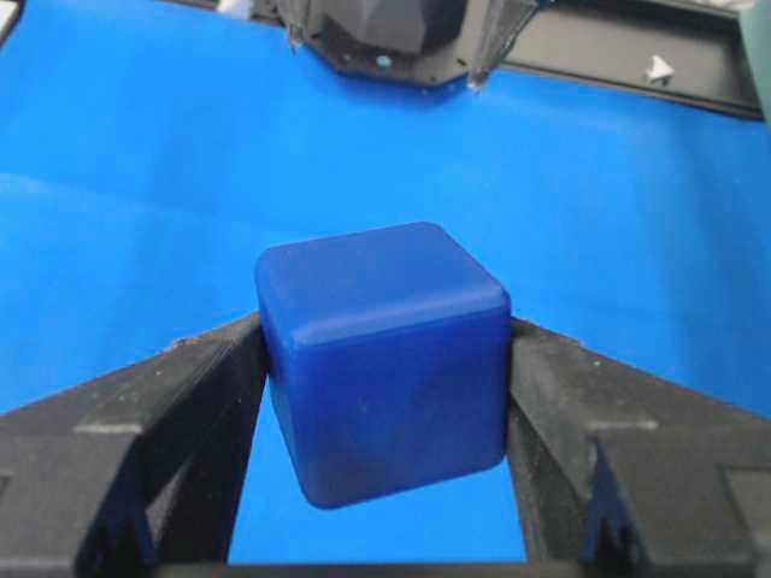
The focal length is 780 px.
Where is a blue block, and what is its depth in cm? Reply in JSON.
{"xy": [382, 357], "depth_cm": 13.3}
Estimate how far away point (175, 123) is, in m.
0.586
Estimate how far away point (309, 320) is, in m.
0.131
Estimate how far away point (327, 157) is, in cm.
59.5
